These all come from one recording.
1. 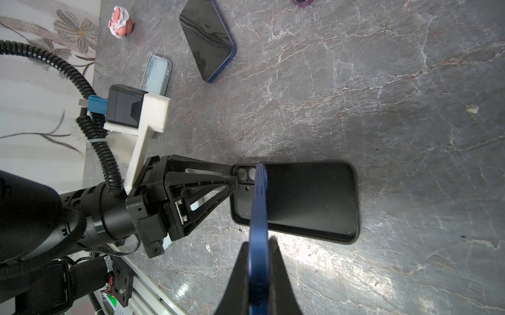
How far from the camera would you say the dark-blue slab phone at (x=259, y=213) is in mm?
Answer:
94 millimetres
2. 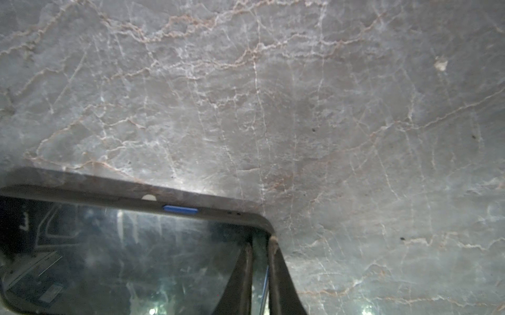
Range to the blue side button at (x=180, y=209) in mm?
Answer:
97 millimetres
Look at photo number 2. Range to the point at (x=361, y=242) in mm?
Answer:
105 millimetres
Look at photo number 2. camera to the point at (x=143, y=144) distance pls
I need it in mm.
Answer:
94 millimetres
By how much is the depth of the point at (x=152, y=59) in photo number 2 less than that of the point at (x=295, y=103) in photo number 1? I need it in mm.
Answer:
121 millimetres
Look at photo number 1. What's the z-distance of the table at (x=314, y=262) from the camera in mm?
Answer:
187 millimetres
